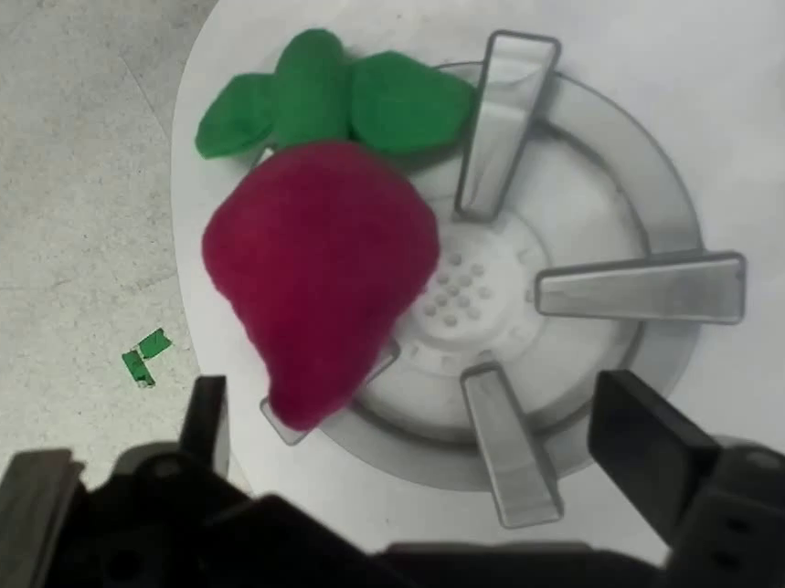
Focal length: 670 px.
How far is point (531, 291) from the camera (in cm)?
19.0
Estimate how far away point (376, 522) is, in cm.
22.9
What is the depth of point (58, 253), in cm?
79.9
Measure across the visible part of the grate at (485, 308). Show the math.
Physical size ≈ 12.6 cm
Endpoints: (353, 453), (647, 131)
Size in the image = √((647 − 353)² + (453 − 131)²) = 436 px
